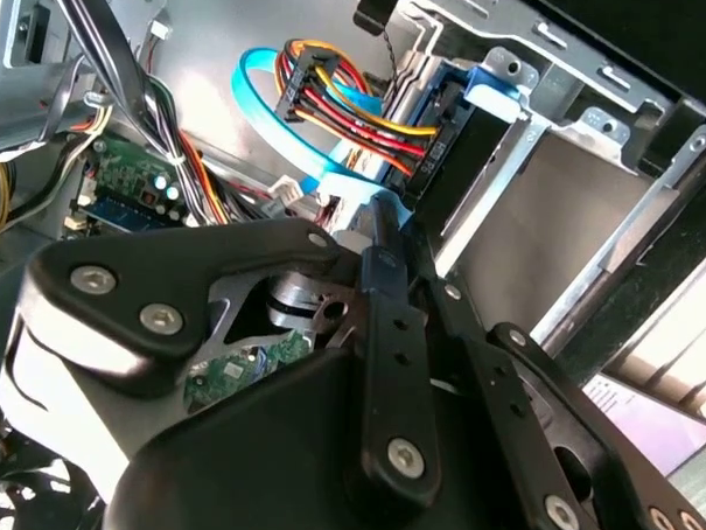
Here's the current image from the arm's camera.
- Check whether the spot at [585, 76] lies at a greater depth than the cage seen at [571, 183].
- No.
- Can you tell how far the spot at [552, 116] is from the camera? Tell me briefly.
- Looks like 142 mm.
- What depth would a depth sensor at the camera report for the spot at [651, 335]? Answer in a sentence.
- The camera is 360 mm from the spot at [651, 335].
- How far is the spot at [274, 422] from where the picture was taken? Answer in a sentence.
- The camera is 69 mm from the spot at [274, 422].
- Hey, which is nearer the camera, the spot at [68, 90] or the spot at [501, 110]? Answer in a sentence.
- The spot at [501, 110] sits closer.
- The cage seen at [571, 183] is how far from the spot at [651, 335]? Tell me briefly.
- 212 mm
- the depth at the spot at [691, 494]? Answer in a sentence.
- That's 432 mm.
